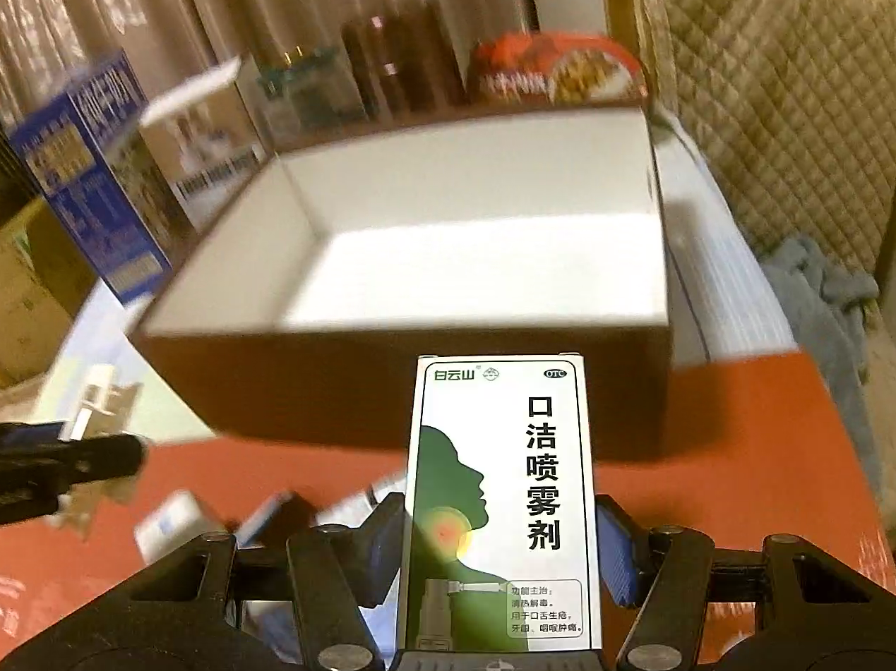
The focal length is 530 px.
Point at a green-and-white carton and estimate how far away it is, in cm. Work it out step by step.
Location: (498, 549)
Opposite edges: (407, 505), (593, 502)
Size in the image = sqrt((593 - 407)^2 + (505 - 502)^2) = 186 px
Actual size: about 4.4 cm
Distance = focal length * actual size / size in the image = 530 * 4.4 / 186 = 12.5 cm
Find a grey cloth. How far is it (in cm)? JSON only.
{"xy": [808, 310], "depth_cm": 52.9}
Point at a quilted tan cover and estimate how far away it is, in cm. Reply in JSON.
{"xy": [784, 65], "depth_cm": 50.1}
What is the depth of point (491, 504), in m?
0.120
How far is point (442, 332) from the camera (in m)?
0.232
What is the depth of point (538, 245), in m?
0.439
